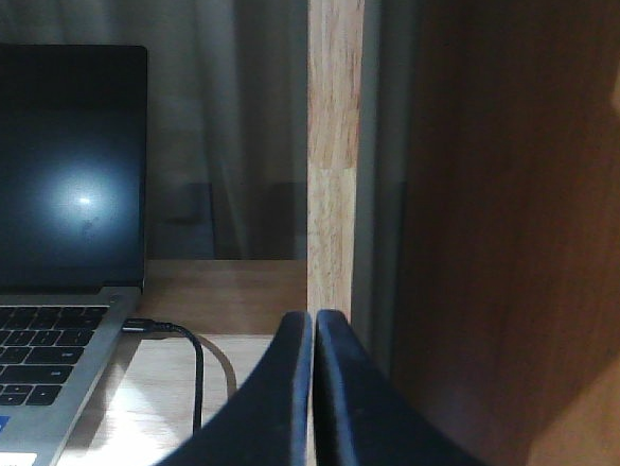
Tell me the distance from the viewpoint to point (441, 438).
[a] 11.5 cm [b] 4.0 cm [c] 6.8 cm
c

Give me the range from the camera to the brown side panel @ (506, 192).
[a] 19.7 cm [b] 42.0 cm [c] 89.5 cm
b

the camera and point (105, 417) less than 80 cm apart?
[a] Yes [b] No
a

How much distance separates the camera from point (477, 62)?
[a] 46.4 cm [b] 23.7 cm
a

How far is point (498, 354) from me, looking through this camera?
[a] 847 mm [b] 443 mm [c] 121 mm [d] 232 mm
b

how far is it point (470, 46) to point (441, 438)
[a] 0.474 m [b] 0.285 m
a

